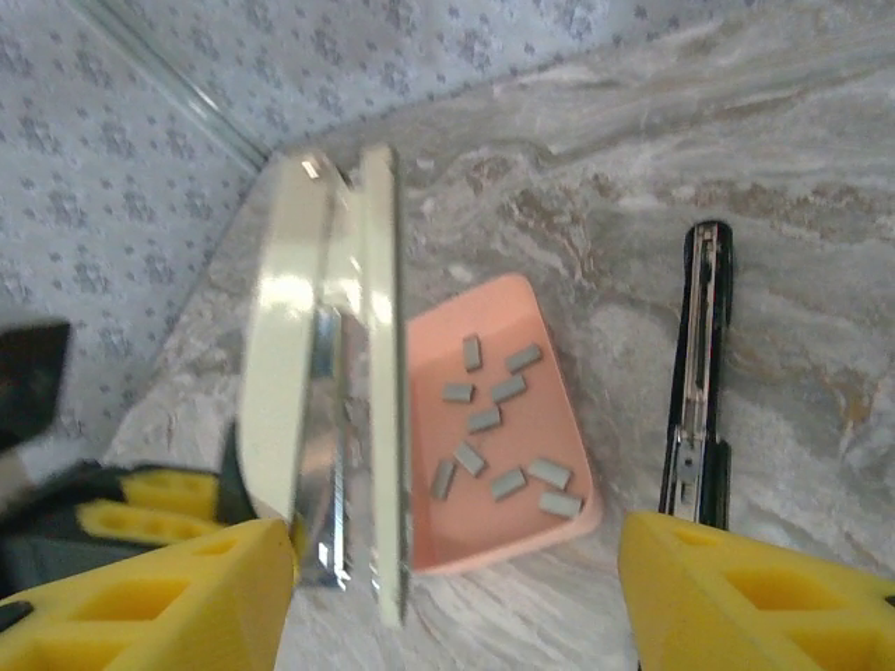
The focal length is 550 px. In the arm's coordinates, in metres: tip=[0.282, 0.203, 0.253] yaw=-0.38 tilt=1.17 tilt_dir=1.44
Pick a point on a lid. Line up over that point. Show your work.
Lid: at (316, 390)
Where the gripper would land: below the picture
Gap right in the picture ≈ -0.060 m
Gap up in the picture ≈ 0.061 m
Picture right, in the arm's axes = (cos(yaw), sin(yaw)) = (cos(-0.38), sin(-0.38)) = (0.929, -0.371)
Picture up, in the arm's axes = (-sin(yaw), cos(yaw)) = (0.371, 0.929)
Move = gap right × picture right + gap up × picture up = -0.060 × (0.929, -0.371) + 0.061 × (0.371, 0.929) = (-0.033, 0.079) m
Target = tip + move = (0.282, 0.203) + (-0.033, 0.079) = (0.249, 0.282) m
Distance to move = √((-0.033)² + 0.079²) = 0.086 m
Lined up already (within 0.02 m)? 0.086 ≥ 0.02, so no
